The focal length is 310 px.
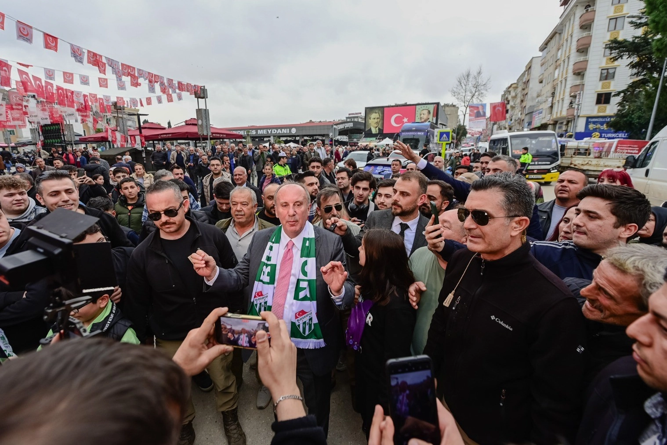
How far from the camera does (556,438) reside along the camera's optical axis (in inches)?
56.4

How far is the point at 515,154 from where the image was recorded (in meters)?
16.0

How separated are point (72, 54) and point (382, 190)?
34.1ft

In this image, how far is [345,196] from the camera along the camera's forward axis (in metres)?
6.02

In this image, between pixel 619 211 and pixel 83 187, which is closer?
pixel 619 211

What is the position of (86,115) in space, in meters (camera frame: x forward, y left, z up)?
(20.72, 16.74, 7.26)

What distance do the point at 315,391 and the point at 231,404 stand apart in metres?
0.84

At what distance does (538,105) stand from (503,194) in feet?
208

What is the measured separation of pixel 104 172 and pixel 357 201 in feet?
26.3

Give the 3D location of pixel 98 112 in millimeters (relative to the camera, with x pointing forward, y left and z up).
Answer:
(26219, 20198, 9449)

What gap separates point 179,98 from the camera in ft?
47.4

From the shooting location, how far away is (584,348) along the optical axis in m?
1.50

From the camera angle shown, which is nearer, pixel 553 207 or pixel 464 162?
pixel 553 207

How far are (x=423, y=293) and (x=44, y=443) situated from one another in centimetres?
226

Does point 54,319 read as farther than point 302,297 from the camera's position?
No

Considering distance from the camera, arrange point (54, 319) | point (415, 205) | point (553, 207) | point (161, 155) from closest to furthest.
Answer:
point (54, 319) < point (415, 205) < point (553, 207) < point (161, 155)

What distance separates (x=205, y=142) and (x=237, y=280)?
33.5m

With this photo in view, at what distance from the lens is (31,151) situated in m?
33.2

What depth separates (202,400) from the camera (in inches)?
122

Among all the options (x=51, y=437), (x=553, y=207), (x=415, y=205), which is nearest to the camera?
(x=51, y=437)

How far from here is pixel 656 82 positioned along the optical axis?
16.4 metres

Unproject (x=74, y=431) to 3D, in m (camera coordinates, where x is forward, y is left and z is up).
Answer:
(0.52, 0.44, -0.35)

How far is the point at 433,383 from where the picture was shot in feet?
3.80
